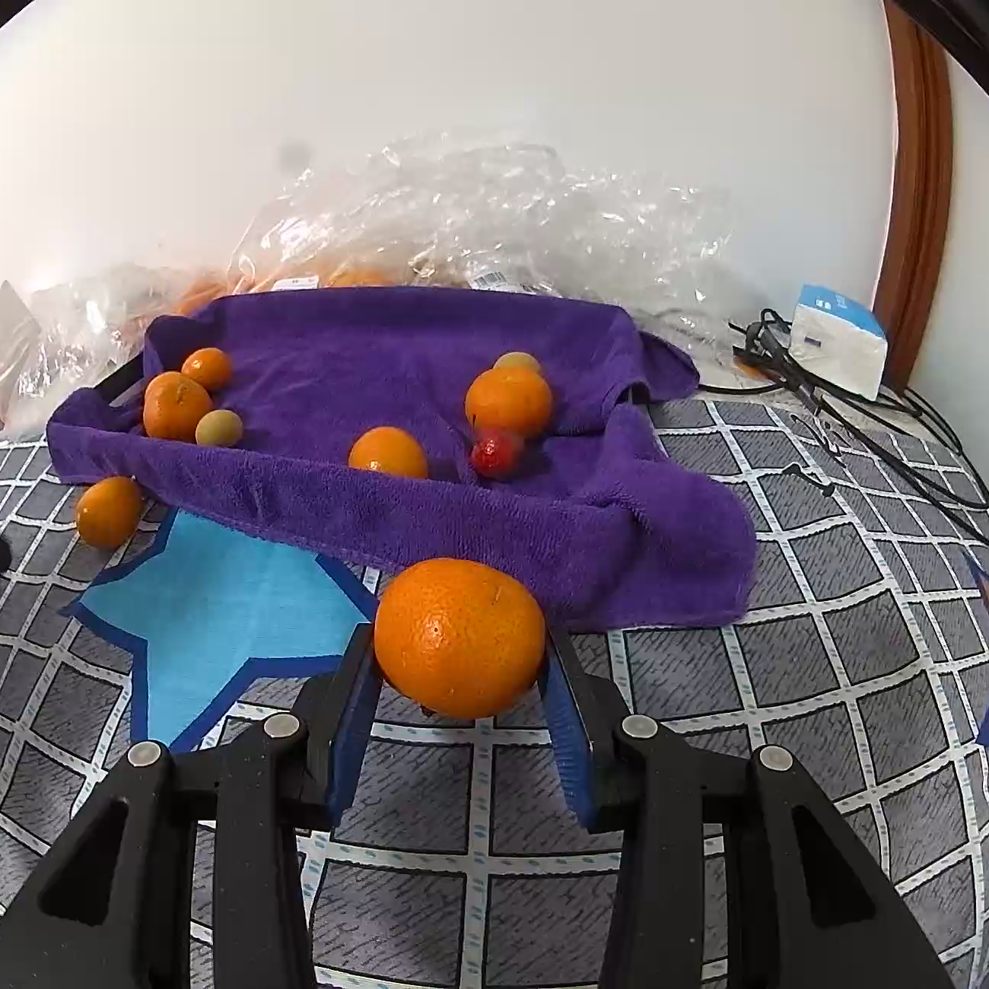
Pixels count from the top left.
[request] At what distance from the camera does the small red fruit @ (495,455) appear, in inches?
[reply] About 7.3 in.
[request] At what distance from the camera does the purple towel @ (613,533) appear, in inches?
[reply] About 5.3 in.
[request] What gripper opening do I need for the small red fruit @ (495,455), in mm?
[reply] 19 mm or so.
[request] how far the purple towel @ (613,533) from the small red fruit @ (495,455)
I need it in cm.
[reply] Estimated: 6.7 cm.
